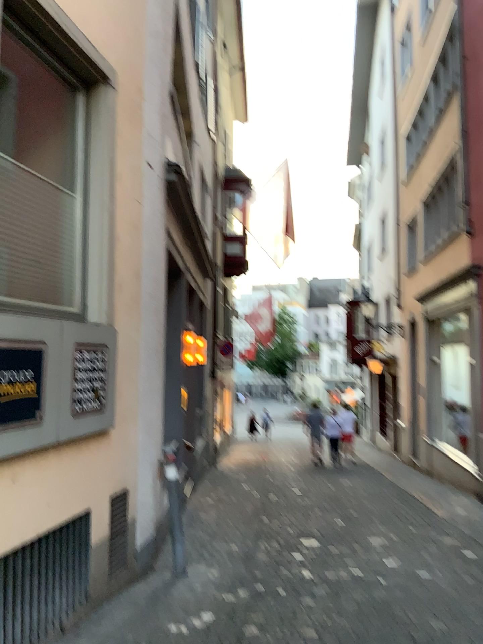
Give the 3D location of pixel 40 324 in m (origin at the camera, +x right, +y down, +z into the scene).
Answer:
(-1.10, 0.05, 2.95)

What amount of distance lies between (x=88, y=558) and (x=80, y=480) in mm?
541

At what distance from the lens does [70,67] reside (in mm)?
3631

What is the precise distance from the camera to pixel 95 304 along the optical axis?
12.0 feet

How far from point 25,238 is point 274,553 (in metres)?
3.46

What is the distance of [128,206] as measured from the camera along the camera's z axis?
4129 mm

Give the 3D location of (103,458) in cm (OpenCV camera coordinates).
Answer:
(-93, 96, 361)

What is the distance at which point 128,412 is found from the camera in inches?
159

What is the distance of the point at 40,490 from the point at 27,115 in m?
2.62

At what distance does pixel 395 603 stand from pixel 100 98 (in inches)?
165

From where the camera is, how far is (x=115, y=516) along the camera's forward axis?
384 centimetres

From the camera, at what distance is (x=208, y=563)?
15.0 ft

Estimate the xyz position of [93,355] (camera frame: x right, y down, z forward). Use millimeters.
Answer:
(-940, 253, 3414)

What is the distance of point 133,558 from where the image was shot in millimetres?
4074

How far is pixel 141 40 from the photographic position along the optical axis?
4305 mm

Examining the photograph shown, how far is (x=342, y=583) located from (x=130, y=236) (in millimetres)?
3177

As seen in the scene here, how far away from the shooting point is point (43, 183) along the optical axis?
10.8ft
